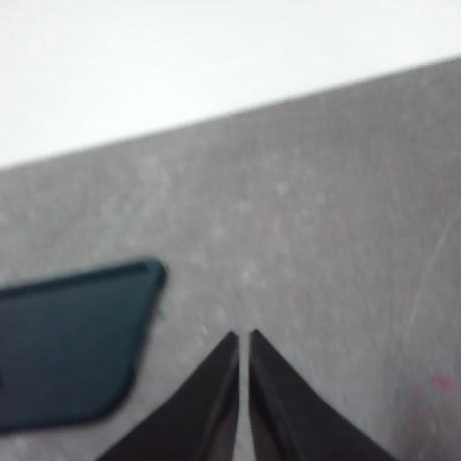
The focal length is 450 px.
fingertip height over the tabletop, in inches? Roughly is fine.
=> 5 in.
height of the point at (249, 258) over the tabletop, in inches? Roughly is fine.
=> 0 in.
